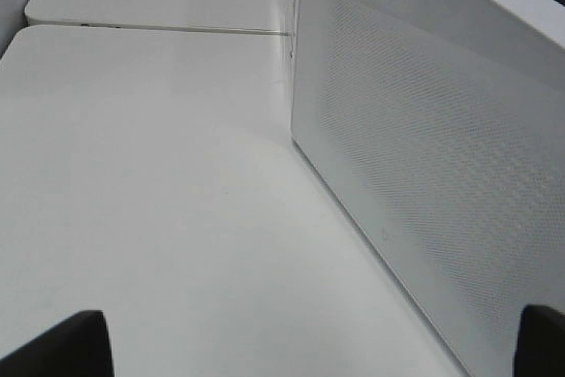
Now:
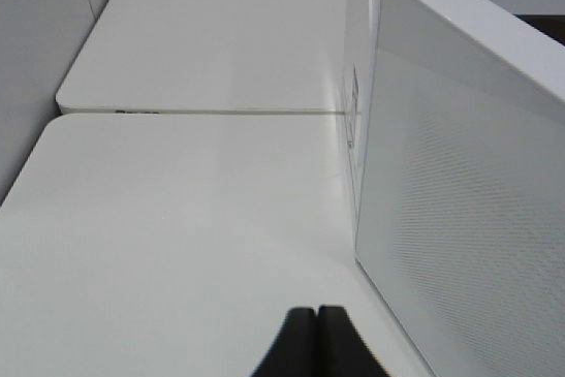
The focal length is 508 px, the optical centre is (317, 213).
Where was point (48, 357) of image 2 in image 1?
[30, 203]
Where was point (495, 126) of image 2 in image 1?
out of view
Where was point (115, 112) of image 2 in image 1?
[80, 25]
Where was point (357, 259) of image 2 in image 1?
[293, 138]
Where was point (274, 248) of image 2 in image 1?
[223, 133]
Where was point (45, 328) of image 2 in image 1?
[27, 184]
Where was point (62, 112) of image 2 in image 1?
[30, 23]
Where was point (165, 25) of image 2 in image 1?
out of view
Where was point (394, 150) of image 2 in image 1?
[316, 26]
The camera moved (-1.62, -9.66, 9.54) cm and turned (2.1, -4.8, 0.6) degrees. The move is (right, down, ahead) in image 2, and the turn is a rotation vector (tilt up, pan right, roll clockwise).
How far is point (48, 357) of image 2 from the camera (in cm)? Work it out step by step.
Same point in image 1: (30, 203)
Lens distortion: small
With the camera's turn undone = (30, 203) rotated by (-2.1, 4.8, -0.6) degrees = (84, 224)
Shift in y = 224 - 357 = -133 px
Pixels from centre = 224 - 213 = 11 px
Depth = (focal length * move down - pixels from centre * move ahead) / shift = (508 * (-9.66) - 11 * 9.54) / (-133) = (-4907.28 - 104.94) / (-133) = -5012.22 / (-133) = 37.7 cm
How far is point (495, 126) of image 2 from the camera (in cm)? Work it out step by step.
Same point in image 1: out of view, so can't triangulate
Estimated depth ~ 23.2 cm
